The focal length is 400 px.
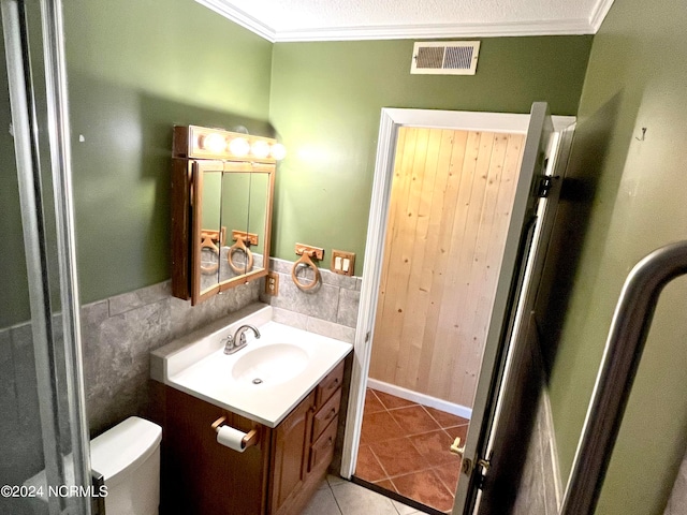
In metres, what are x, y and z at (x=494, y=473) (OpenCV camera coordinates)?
(0.52, 0.75, 1.39)

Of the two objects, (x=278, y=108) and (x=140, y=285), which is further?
(x=278, y=108)

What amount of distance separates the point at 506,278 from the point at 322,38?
5.25ft

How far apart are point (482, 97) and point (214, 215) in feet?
4.37

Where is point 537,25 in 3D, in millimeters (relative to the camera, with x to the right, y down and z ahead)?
(798, -958, 1655)

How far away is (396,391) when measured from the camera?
10.8 ft

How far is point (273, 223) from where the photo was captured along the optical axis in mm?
2324

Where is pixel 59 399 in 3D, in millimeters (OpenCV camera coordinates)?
(-608, 305, 860)

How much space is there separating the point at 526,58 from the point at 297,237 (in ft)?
4.58

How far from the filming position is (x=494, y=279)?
2.79m

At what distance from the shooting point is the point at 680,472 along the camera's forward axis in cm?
46

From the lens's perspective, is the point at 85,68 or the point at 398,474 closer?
the point at 85,68

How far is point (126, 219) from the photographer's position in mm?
1534

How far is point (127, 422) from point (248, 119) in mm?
1498

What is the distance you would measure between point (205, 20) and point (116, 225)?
952 mm

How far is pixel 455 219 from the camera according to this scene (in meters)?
2.85

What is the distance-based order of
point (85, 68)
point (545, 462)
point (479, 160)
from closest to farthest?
point (545, 462)
point (85, 68)
point (479, 160)

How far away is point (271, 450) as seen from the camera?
1.64m

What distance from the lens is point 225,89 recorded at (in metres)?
1.90

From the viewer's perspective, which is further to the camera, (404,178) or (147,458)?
(404,178)

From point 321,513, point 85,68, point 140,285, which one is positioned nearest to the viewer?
point 85,68

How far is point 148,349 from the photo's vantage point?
1.73 metres

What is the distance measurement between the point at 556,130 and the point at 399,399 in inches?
92.4
